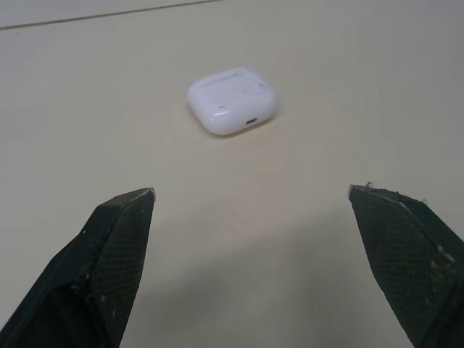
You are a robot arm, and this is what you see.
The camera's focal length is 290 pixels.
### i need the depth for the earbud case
Estimated at 15.7 centimeters.

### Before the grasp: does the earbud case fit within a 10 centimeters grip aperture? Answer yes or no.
yes

